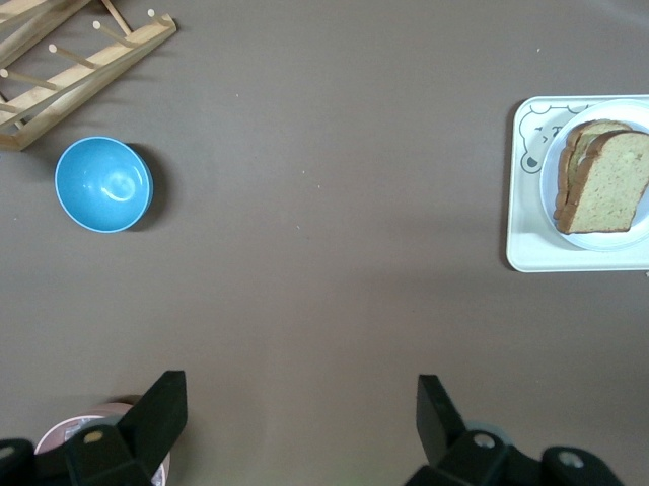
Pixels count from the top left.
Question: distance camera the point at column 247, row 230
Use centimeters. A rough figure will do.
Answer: Depth: 62 centimeters.

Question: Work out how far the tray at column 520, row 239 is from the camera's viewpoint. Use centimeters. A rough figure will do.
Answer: Approximately 62 centimeters.

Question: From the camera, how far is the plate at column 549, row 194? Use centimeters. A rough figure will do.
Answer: Around 59 centimeters.

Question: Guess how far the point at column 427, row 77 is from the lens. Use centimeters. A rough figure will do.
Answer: It's roughly 58 centimeters from the lens.

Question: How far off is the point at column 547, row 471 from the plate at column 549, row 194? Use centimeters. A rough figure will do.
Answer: Around 59 centimeters.

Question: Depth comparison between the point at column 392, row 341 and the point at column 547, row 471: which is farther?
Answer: The point at column 392, row 341 is the more distant one.

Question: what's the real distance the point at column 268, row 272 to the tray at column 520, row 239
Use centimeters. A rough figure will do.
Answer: 40 centimeters

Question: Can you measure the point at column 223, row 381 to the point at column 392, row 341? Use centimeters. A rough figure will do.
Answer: About 29 centimeters apart.

